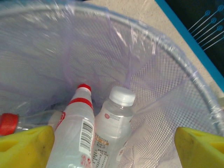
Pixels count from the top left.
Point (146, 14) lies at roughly 0.555 m from the camera.
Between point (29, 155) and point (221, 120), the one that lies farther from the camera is point (221, 120).
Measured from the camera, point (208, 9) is 0.505 m away.
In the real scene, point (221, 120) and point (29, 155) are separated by 0.153 m, point to point.
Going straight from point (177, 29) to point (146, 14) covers 0.153 m.
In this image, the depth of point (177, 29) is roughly 0.585 m.
